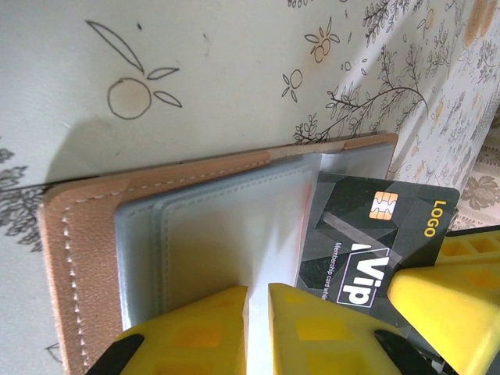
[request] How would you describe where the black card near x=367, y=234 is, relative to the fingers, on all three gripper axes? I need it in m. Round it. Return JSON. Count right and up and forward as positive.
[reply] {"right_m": 0.04, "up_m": 0.01, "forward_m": 0.03}
